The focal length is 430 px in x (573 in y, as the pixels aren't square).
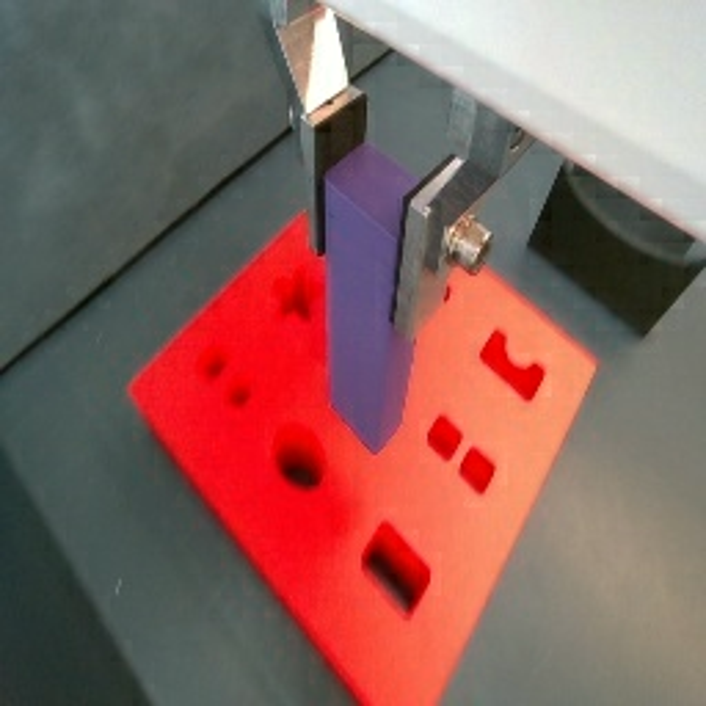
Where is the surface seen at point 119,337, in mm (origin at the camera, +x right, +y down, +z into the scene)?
(-182, -11, 349)

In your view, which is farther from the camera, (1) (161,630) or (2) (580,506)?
(2) (580,506)

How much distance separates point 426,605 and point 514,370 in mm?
142

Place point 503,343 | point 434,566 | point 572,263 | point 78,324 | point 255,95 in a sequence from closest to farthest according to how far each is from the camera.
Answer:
point 434,566, point 503,343, point 78,324, point 572,263, point 255,95

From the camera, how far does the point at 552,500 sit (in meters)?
0.312

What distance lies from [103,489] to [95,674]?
0.096 meters

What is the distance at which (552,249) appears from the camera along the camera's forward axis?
39.6cm

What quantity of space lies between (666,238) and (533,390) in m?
0.220

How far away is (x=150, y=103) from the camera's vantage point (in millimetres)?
372

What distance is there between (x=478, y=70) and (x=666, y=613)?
0.331 meters

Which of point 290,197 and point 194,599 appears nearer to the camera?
point 194,599

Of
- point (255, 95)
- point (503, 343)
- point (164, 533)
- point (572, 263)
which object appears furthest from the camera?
point (255, 95)

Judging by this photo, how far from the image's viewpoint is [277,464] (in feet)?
0.944

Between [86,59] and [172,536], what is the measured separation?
0.289 meters

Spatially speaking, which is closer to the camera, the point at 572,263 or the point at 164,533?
the point at 164,533

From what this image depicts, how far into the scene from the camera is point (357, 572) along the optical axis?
0.783ft

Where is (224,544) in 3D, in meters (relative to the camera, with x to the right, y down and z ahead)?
(-0.080, 0.095, 0.288)

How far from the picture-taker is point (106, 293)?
1.200 feet

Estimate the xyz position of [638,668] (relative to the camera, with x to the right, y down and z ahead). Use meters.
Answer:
(0.186, 0.148, 0.271)

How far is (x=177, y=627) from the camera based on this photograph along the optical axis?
267 mm

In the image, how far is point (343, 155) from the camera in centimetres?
14.0

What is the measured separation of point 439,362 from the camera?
0.970 ft
